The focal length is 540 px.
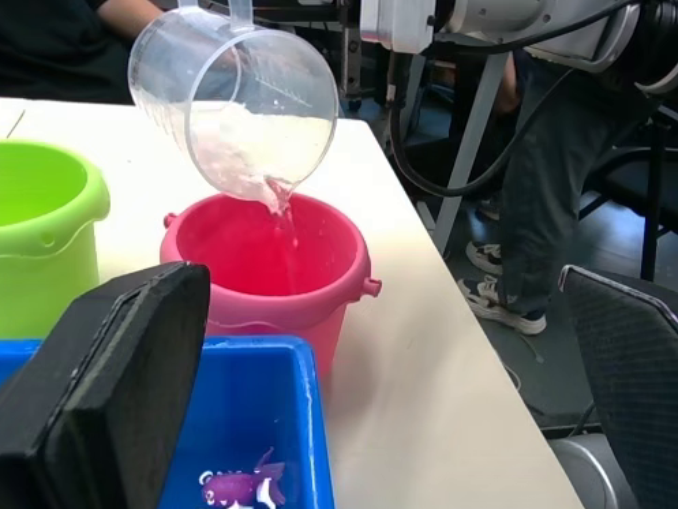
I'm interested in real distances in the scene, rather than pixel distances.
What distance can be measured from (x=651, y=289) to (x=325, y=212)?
0.24 meters

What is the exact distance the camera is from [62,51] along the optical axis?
0.94 metres

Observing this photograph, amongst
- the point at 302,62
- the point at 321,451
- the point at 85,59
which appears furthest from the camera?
the point at 85,59

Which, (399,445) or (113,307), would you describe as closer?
(113,307)

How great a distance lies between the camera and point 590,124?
3.283 feet

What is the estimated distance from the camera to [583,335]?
93 millimetres

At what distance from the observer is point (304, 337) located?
0.861 feet

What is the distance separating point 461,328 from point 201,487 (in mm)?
214

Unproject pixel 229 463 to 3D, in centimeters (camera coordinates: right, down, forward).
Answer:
(-5.2, 9.8, 25.5)

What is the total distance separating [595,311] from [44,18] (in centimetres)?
109.3

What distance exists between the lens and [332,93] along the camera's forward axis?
0.850 feet

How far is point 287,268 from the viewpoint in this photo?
13.59 inches

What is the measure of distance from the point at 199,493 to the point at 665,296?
222 millimetres

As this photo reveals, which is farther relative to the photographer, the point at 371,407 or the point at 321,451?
the point at 371,407

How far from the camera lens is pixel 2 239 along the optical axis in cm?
26.5

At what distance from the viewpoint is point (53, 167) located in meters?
0.33

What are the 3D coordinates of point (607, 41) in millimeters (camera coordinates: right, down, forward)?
(167, -133, 321)

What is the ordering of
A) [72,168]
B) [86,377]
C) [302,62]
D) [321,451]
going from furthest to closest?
1. [72,168]
2. [302,62]
3. [321,451]
4. [86,377]

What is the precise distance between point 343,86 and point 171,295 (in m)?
0.26

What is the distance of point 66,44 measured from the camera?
946 mm

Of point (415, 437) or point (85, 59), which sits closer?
point (415, 437)

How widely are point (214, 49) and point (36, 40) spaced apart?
87.6 cm

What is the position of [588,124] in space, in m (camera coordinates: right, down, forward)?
(0.482, -0.250, 1.001)
